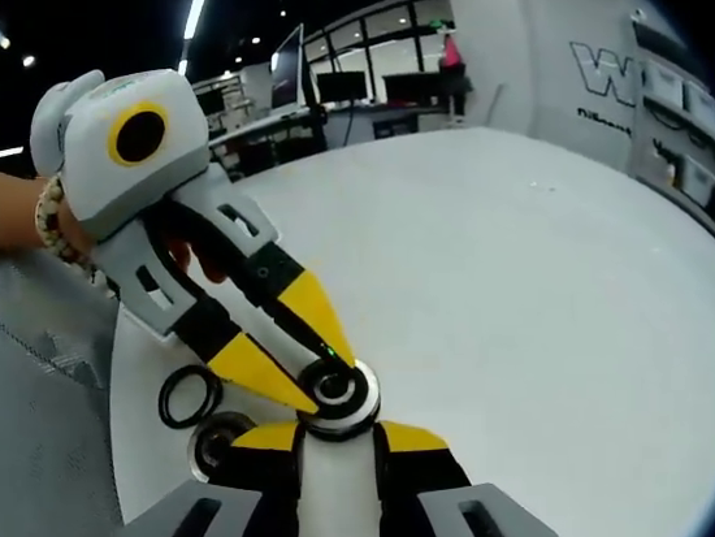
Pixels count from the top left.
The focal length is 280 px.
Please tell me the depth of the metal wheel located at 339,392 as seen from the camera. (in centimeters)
Depth: 11.3 cm.
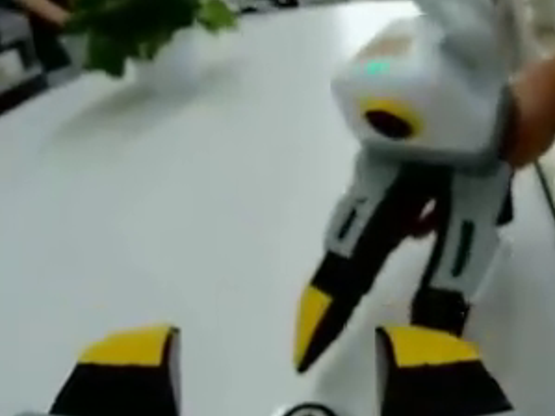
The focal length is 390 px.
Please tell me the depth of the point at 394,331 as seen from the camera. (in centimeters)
Depth: 10.2 cm.
